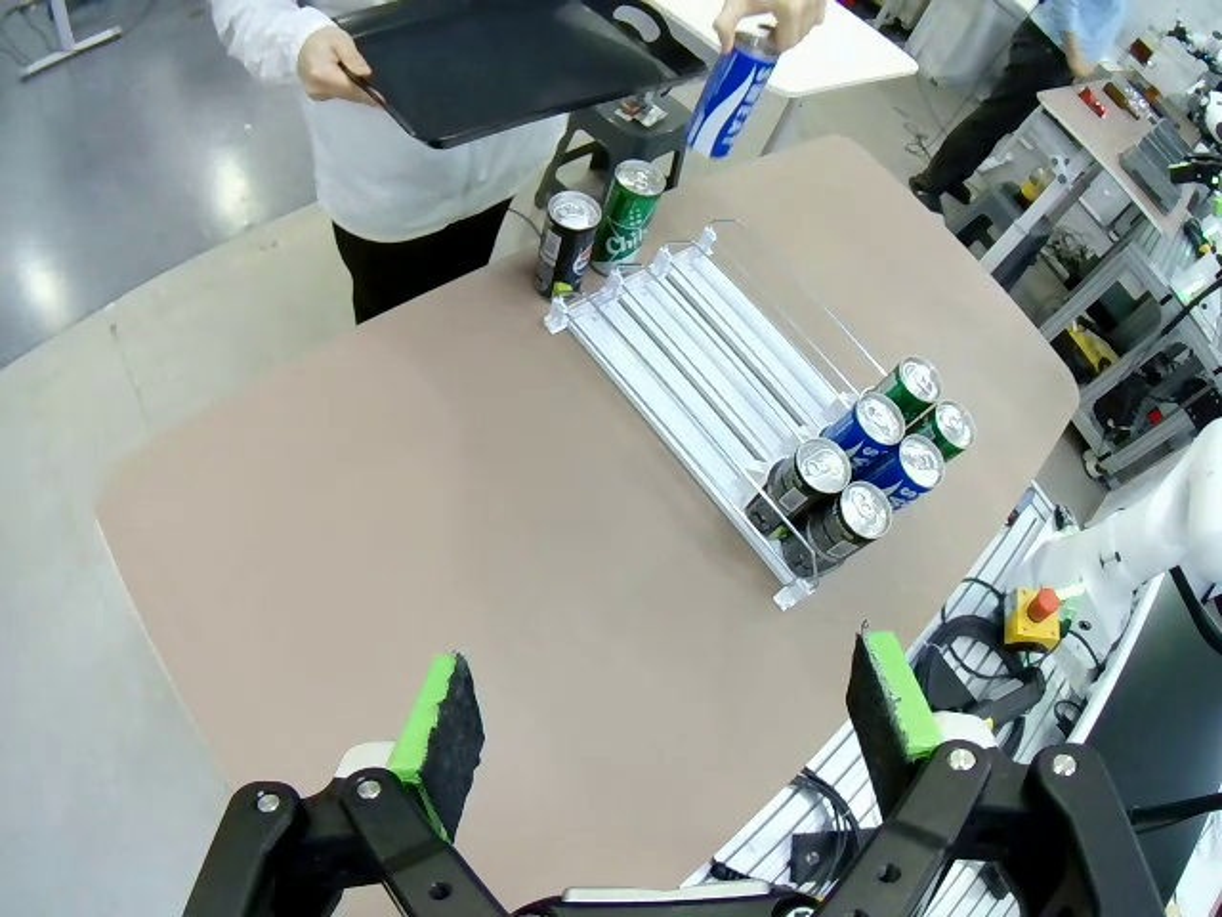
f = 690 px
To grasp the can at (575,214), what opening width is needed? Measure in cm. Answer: approximately 5.1 centimetres
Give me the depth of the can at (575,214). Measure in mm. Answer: approximately 634 millimetres
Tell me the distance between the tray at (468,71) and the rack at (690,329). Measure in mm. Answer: approximately 364 millimetres
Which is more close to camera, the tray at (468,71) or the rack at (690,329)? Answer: the tray
